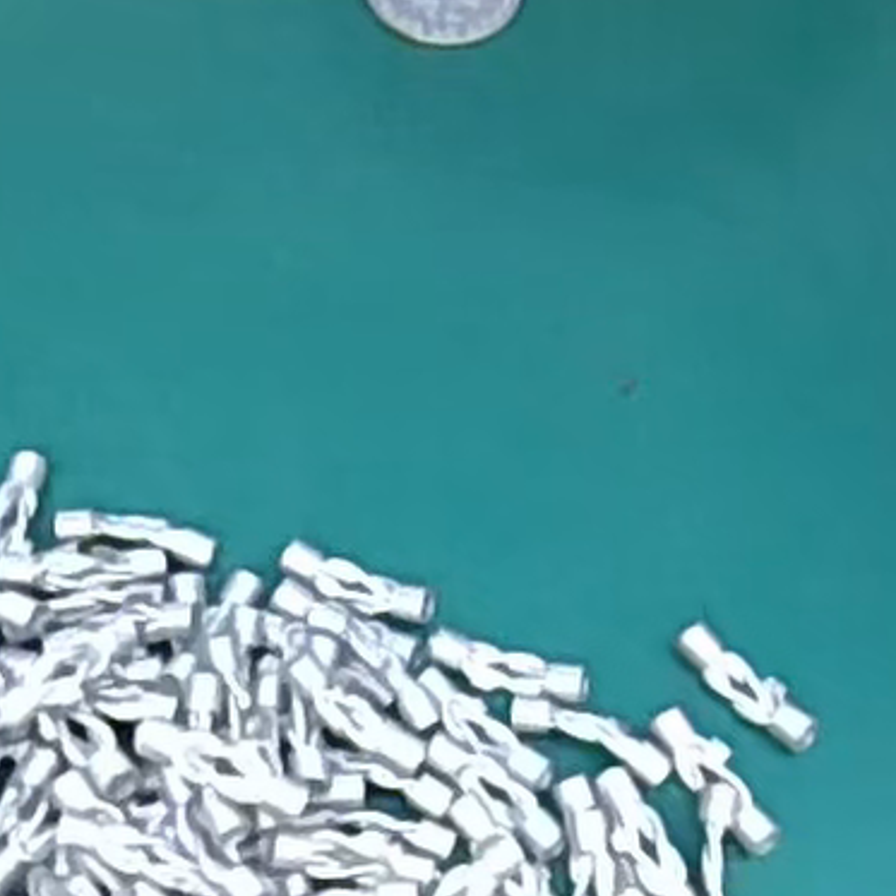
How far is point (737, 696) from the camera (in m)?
0.365
